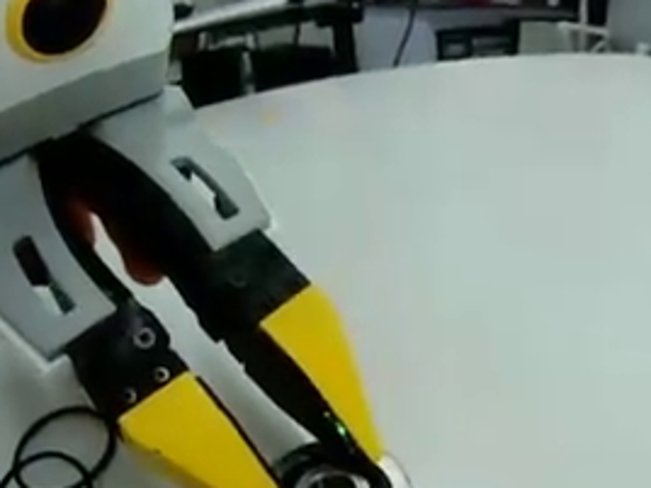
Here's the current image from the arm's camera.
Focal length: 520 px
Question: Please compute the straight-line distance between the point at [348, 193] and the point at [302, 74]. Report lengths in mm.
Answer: About 2359 mm apart.

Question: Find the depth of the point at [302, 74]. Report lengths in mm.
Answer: It's 2525 mm away.

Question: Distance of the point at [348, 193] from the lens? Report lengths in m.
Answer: About 0.325 m from the camera.

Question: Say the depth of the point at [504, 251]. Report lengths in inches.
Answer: I'd say 9.7 in.

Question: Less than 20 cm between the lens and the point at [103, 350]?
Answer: yes

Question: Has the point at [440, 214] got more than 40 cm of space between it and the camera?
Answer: no

